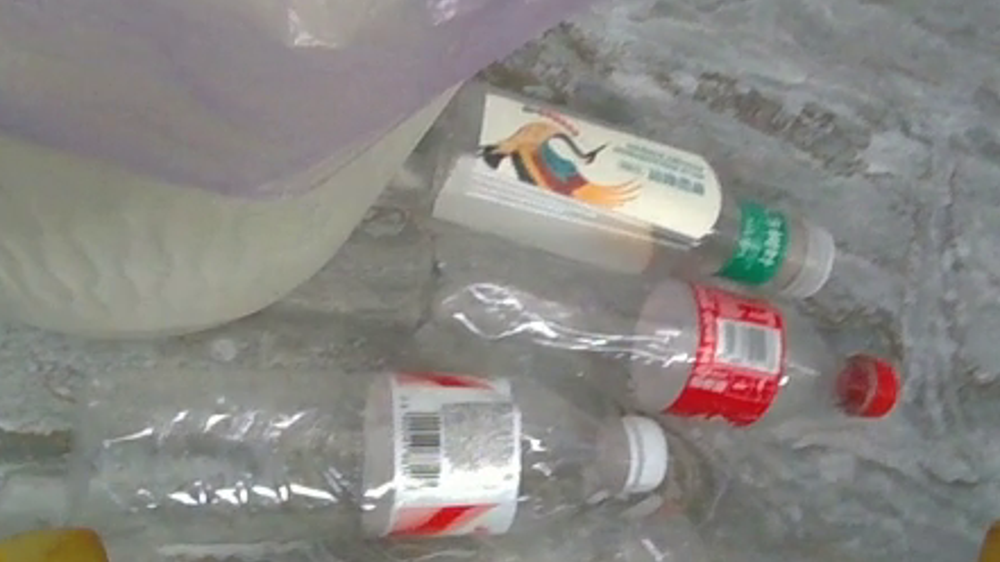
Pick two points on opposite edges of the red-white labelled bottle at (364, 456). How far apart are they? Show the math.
True size ≈ 23.3 cm
Edge pixels: (75, 456), (665, 456)
Apparent size = 665 − 75 = 590 px
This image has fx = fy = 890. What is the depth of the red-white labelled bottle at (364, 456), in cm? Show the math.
Distance from the camera = focal length × true size / apparent size = 890 × 23.3 / 590 = 35.1 cm
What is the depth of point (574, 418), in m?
0.37
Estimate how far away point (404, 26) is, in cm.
12.3
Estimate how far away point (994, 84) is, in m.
0.61
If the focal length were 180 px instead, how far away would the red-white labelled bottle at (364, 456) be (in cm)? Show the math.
Distance from the camera = focal length × true size / apparent size = 180 × 23.3 / 590 = 7.1 cm
